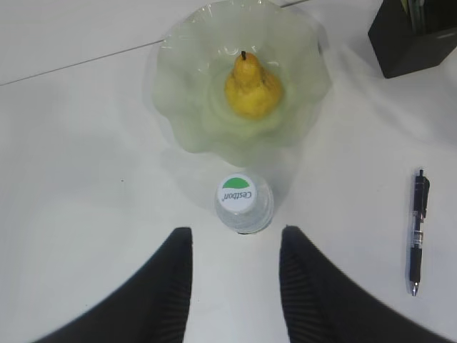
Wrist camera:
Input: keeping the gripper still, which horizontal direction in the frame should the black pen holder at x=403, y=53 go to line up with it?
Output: Left.
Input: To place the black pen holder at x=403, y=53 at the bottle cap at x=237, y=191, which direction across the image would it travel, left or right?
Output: Left.
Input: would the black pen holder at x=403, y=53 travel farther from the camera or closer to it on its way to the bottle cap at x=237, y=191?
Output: Closer.
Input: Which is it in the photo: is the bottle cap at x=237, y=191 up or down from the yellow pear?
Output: Down.
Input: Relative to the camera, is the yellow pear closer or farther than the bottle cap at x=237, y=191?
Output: Farther.
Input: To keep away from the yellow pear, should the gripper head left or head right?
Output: Left.
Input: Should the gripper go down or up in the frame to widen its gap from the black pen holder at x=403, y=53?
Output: Down.
